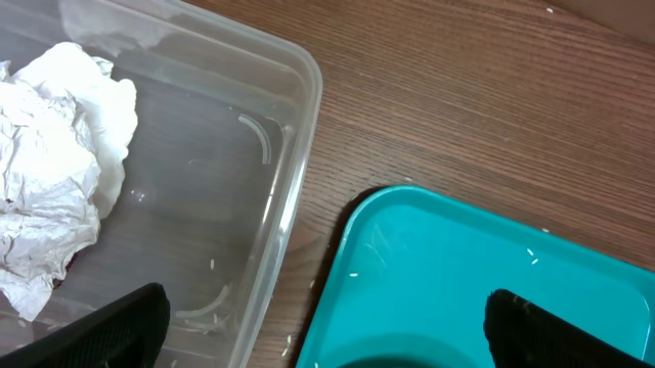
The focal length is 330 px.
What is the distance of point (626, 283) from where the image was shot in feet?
0.930

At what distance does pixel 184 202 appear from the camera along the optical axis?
236 mm

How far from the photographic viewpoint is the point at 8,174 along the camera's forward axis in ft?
0.563

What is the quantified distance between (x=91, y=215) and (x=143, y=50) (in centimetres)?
12.5

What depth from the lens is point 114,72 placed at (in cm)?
23.4

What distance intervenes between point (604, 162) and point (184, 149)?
1.155ft

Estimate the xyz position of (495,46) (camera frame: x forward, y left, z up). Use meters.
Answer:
(0.282, -0.143, 0.119)

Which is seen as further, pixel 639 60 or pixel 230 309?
pixel 639 60

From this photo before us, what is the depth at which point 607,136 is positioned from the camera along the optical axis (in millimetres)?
294

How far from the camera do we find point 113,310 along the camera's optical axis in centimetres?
7.4

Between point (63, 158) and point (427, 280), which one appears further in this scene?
point (427, 280)

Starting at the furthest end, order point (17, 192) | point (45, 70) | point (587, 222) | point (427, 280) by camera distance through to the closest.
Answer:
point (587, 222), point (427, 280), point (45, 70), point (17, 192)

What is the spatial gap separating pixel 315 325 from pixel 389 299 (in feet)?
0.196

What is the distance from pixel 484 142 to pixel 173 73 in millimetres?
249

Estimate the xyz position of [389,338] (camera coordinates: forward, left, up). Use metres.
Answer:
(0.253, -0.046, -0.118)

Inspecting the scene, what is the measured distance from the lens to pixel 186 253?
0.234 metres

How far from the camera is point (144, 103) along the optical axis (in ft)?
0.773
